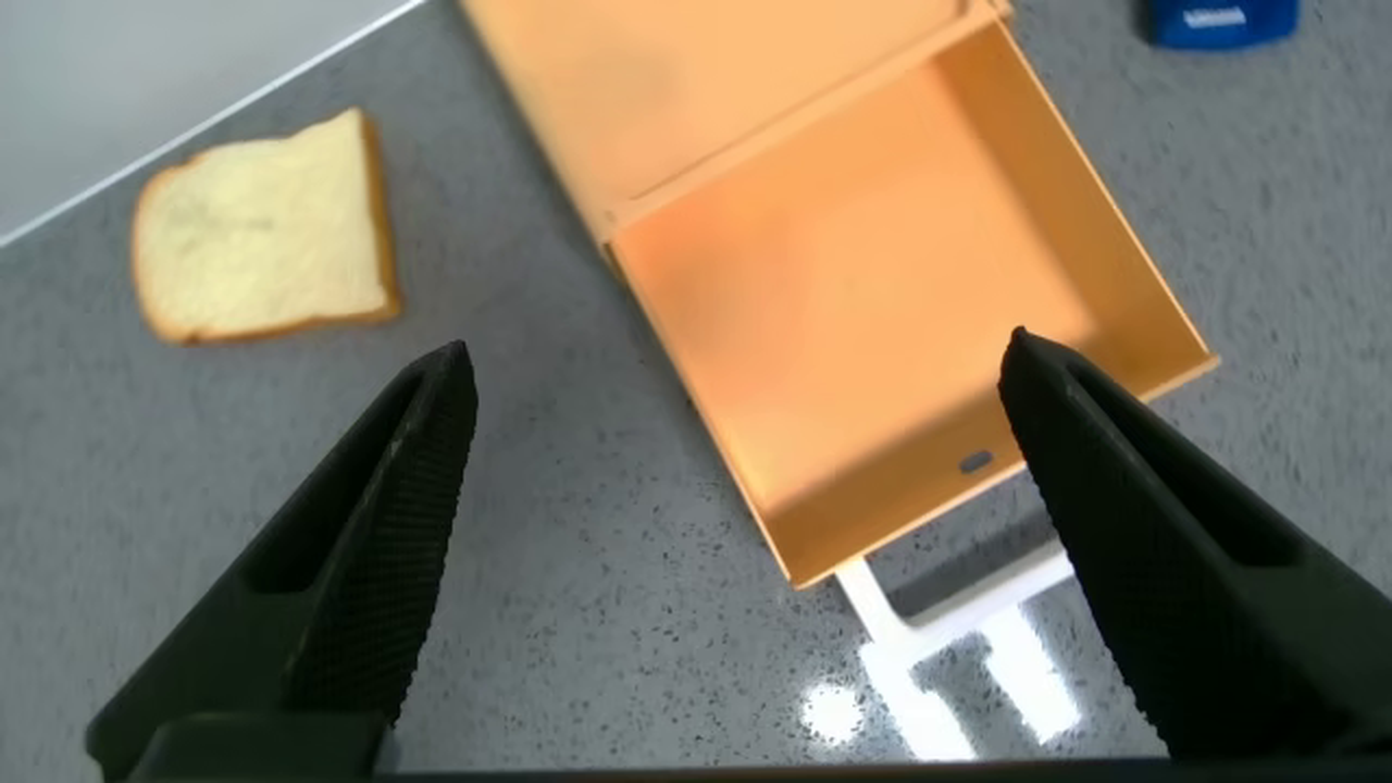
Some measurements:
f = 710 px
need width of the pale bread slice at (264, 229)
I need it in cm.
~13.7 cm.
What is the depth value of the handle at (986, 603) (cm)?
~30.4 cm.
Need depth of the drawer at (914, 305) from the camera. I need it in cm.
~35.1 cm.
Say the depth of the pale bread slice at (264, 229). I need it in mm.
~362 mm.
